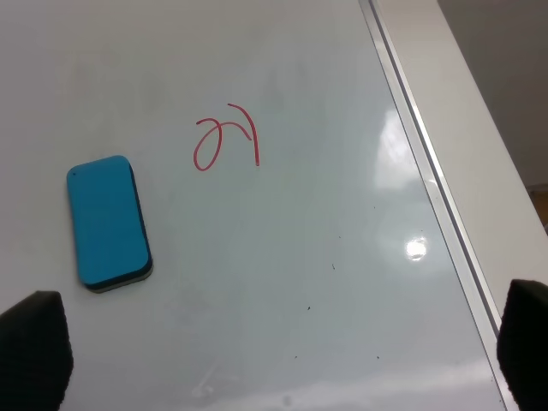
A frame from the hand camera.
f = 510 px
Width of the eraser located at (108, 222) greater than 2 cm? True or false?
True.
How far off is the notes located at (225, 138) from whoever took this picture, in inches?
18.0 in.
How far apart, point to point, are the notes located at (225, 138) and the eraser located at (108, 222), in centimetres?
12.7 cm.
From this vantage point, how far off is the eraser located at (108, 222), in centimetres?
39.8 cm.
